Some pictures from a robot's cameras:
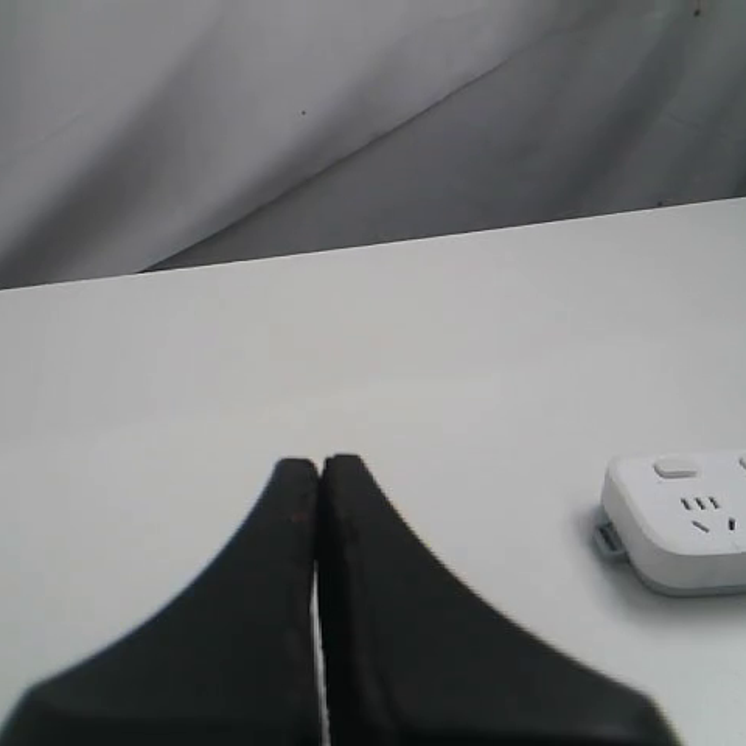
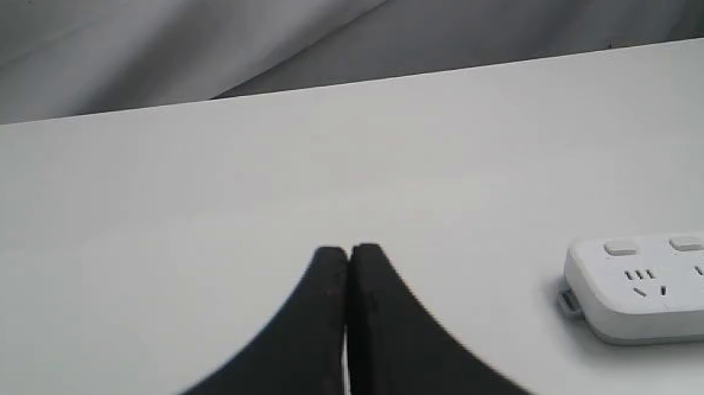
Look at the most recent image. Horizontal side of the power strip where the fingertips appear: left
